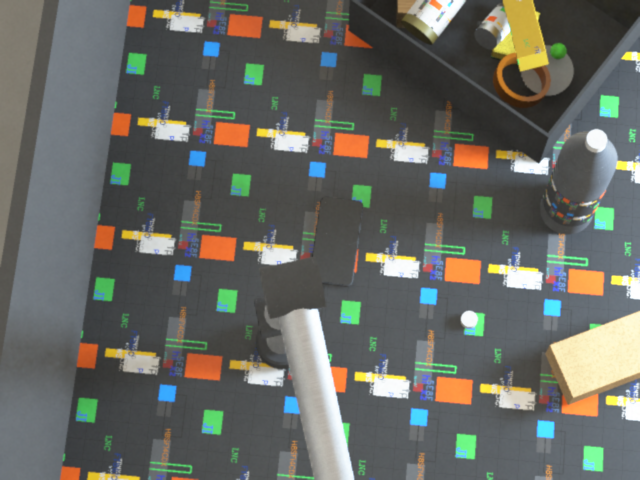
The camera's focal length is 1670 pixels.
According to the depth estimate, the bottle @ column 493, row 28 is 275 centimeters from the camera.
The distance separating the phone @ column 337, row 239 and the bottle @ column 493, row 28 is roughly 43 centimeters.
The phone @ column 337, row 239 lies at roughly 273 centimeters from the camera.
